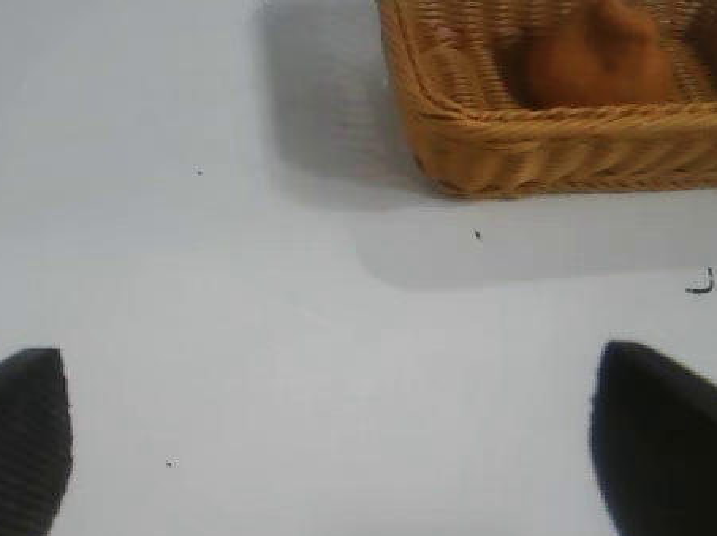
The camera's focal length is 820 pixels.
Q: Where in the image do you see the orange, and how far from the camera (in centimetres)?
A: (x=600, y=52), 46.9 centimeters
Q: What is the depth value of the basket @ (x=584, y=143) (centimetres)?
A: 41.8 centimeters
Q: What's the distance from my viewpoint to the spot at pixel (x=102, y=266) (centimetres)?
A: 42.9 centimeters
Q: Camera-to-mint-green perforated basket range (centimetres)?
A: I can't tell, because I don't see any mint-green perforated basket.
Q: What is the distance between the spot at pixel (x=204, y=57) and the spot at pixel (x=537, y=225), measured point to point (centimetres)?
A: 24.3 centimeters
